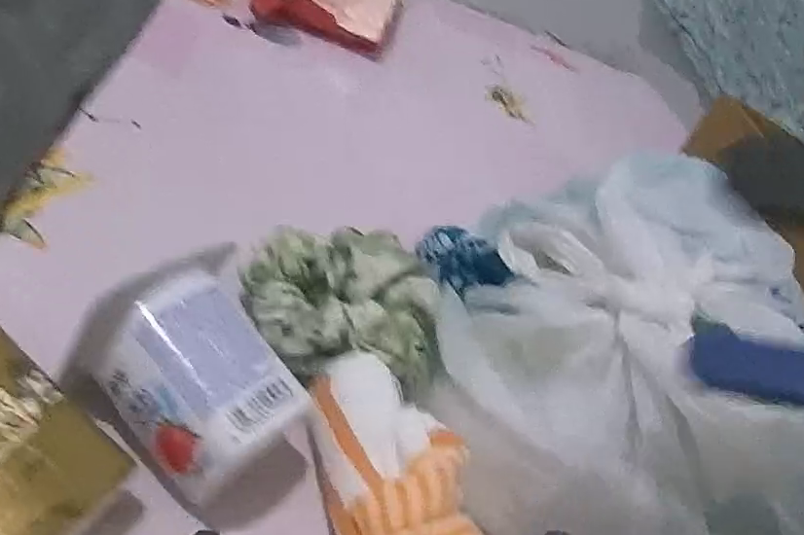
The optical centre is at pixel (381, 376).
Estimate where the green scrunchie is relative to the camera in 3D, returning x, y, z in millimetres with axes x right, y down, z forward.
(-18, -29, 283)
